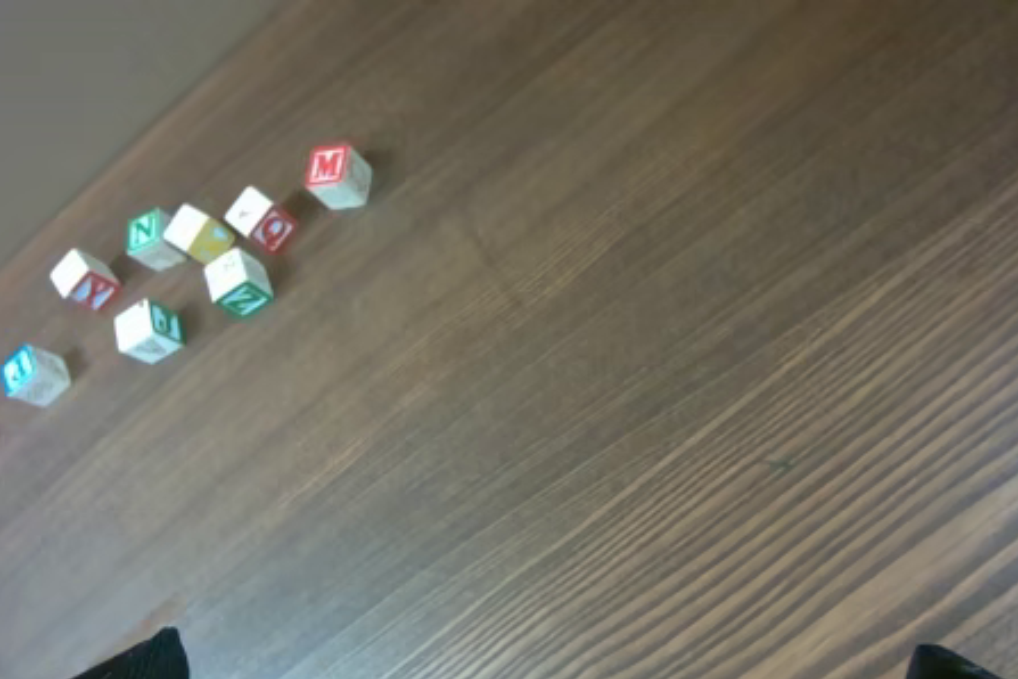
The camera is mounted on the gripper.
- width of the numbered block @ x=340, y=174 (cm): 4
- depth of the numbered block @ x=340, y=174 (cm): 49
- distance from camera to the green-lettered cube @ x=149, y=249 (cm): 54
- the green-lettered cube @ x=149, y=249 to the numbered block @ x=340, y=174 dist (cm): 17
